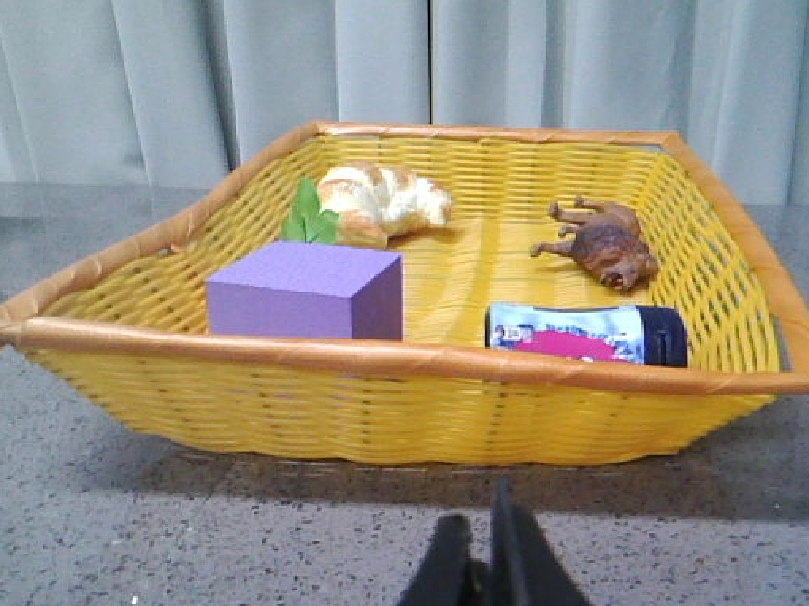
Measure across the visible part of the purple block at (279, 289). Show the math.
True size ≈ 8.0 cm
Opposite edges: (208, 288), (401, 292)
Apparent size = √((401 − 208)² + (292 − 288)²) = 193 px
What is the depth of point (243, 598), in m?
0.241
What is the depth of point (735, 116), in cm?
70.8
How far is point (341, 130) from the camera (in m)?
0.590
